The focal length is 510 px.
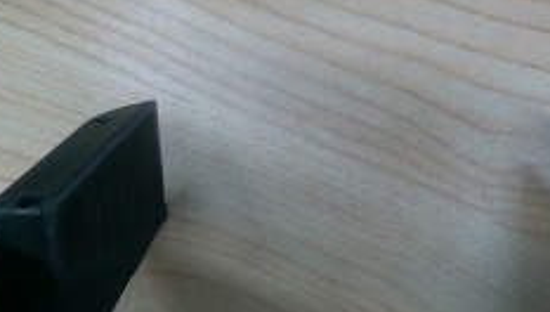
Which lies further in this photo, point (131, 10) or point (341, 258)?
point (131, 10)

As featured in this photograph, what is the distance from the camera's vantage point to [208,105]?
0.115 m

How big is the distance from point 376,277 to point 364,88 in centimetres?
4.1

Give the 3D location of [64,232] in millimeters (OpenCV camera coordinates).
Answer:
(-25, 9, 65)

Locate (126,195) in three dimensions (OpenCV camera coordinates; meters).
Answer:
(-0.022, 0.006, 0.080)

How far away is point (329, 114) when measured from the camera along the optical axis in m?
0.112

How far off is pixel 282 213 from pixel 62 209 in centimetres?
4.9

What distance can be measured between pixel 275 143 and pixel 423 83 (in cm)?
3.6

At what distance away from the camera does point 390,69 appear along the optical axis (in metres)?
0.115

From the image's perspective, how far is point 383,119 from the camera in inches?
4.33

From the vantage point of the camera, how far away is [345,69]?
116 millimetres

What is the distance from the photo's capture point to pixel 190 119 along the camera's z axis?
0.114 metres

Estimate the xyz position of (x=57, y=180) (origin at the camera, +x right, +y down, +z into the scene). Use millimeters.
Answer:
(-27, 3, 67)

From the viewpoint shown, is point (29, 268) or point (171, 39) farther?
point (171, 39)

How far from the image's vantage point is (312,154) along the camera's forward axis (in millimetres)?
108

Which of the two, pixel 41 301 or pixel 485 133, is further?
pixel 485 133

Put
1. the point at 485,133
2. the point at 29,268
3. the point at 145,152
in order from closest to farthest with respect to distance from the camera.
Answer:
1. the point at 29,268
2. the point at 145,152
3. the point at 485,133

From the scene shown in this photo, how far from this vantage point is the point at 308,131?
0.111 meters

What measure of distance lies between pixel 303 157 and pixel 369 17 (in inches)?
1.55

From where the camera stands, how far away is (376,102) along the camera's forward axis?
0.112 metres

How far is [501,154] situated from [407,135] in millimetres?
20

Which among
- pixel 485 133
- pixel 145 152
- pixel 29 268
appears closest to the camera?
pixel 29 268

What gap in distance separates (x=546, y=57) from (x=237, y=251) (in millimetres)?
82
